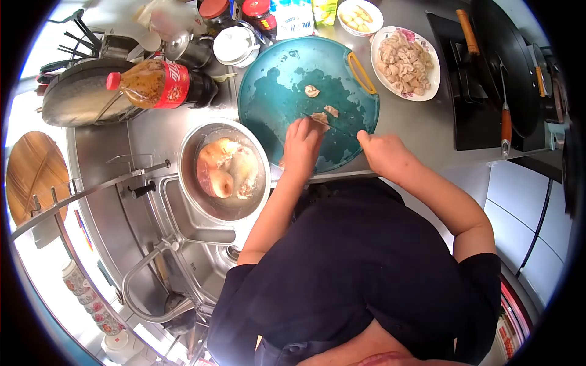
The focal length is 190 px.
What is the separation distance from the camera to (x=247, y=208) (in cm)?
51.5

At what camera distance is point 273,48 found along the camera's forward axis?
1.359ft

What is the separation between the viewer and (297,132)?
1.266ft

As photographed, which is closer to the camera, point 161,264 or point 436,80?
point 436,80

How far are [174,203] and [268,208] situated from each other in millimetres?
507

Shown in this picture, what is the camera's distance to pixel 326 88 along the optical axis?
1.368 feet

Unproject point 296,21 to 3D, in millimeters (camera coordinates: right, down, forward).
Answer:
(11, -346, 331)

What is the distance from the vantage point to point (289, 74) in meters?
0.423

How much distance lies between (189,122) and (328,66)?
441mm

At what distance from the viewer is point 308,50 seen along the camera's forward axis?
1.310 ft

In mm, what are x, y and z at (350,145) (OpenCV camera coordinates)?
(146, -66, 448)

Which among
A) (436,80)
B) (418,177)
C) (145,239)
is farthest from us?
(145,239)

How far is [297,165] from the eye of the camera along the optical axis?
38.8 cm

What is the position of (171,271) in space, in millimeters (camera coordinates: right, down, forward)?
(-595, 497, 689)

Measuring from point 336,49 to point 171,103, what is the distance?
406 millimetres

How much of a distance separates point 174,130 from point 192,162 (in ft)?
0.495

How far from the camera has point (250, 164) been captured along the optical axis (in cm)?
49.0

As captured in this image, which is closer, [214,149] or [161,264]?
[214,149]

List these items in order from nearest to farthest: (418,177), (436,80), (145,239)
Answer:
(418,177) → (436,80) → (145,239)

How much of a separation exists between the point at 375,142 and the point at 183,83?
40.3cm

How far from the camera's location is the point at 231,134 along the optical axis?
0.471 meters

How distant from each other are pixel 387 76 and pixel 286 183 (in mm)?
358

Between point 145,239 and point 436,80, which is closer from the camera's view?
point 436,80
